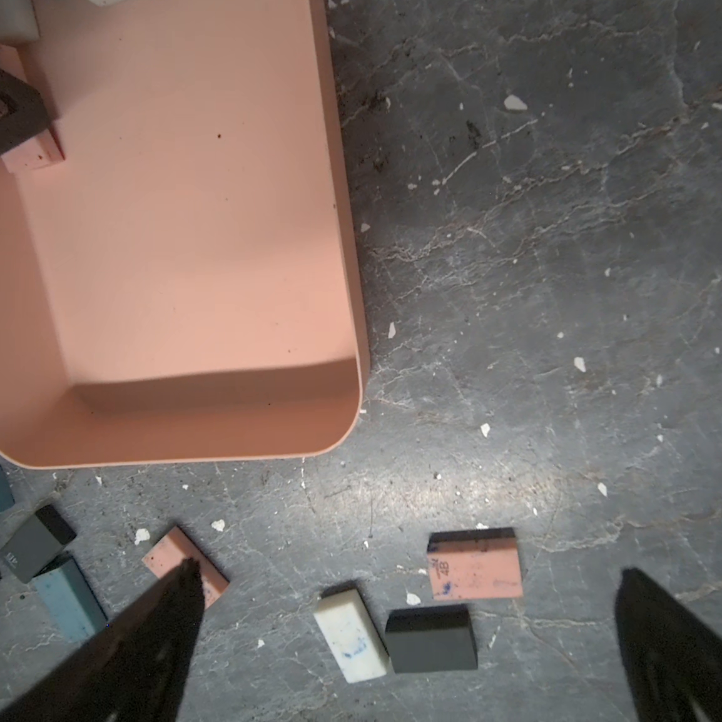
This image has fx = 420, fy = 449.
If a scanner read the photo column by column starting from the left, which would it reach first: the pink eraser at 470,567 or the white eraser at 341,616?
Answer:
the white eraser
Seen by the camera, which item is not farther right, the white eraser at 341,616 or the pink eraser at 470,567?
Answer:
the white eraser
